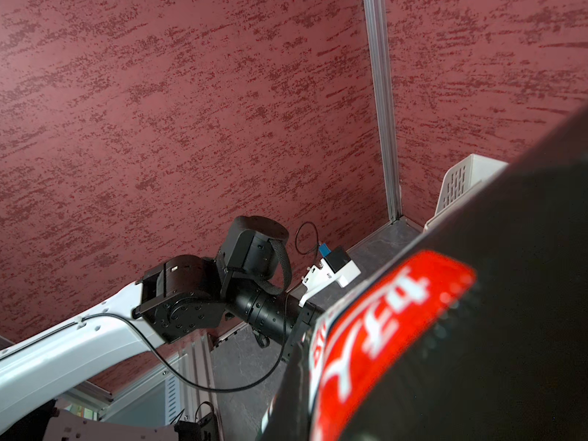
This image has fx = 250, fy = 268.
Prompt: Let me check the distance from the point at (140, 416) to the point at (226, 272). Use centimetres.
Response: Approx. 62.2 centimetres

Prompt: Distance from the point at (522, 128) to the point at (208, 251)? Use centimetres.
Response: Approx. 70.4 centimetres

Prompt: Which object lies further away from the lens, the point at (226, 272) or the point at (510, 117)?
Response: The point at (510, 117)

Prompt: what is distance of the point at (497, 93) to the camera
Use centimetres.
Response: Approx. 42.0 centimetres

